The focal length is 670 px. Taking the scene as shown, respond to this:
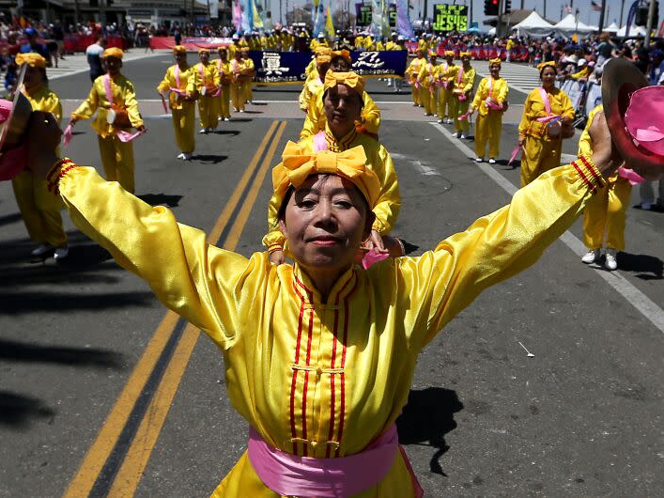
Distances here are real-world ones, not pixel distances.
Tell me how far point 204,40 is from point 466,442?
5728 cm

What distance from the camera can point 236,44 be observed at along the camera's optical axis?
26.2m

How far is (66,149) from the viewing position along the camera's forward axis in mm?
13913

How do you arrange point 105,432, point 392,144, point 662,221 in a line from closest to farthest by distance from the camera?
point 105,432
point 662,221
point 392,144

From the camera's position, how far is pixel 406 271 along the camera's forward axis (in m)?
2.26

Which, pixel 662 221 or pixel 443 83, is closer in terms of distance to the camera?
pixel 662 221

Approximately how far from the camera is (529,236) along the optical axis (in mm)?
2146

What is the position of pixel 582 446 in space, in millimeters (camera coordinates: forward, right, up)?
(4176, 1541, -1215)

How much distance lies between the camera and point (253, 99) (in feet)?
81.6

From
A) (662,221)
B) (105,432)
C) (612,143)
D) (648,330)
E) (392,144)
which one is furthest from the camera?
(392,144)

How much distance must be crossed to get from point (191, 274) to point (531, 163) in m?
8.01

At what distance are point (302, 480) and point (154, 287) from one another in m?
0.77

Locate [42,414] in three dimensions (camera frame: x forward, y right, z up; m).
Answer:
(4.42, -1.91, -1.09)

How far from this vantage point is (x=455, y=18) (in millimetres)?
50418

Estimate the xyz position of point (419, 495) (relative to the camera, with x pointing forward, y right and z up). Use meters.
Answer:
(2.44, 0.31, -0.89)

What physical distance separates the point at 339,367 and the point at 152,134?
15172mm

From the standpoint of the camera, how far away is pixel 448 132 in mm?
17461

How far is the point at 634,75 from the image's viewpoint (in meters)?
1.96

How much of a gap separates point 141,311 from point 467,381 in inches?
117

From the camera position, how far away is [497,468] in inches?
156

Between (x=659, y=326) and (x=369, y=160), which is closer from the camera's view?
(x=369, y=160)

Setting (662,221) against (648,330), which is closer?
(648,330)

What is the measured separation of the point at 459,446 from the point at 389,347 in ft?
7.76
